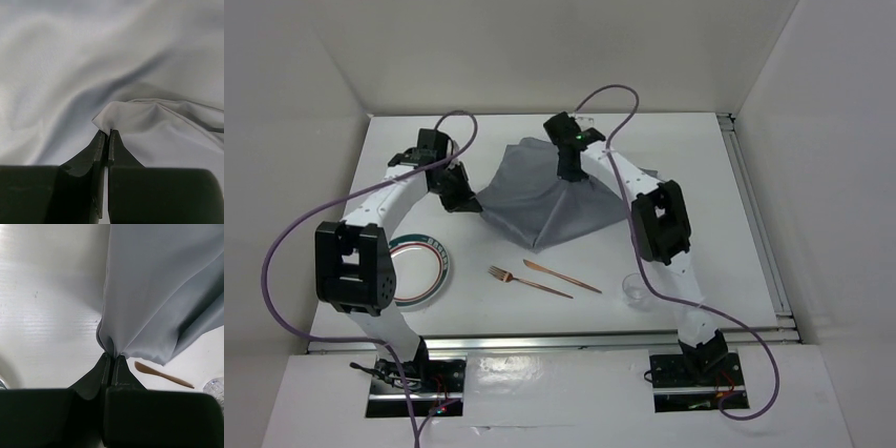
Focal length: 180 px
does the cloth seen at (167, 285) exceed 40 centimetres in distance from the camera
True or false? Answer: false
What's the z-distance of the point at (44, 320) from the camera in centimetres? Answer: about 21.5 centimetres
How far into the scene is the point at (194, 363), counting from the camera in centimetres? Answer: about 38.6 centimetres
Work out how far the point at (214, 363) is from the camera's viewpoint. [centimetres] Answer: about 41.8 centimetres
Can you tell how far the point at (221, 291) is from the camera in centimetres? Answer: about 28.1 centimetres
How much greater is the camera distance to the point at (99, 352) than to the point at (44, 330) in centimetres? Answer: about 4.8 centimetres
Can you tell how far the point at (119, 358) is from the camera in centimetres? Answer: about 13.2 centimetres
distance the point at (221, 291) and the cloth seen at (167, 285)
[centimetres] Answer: about 12.1 centimetres
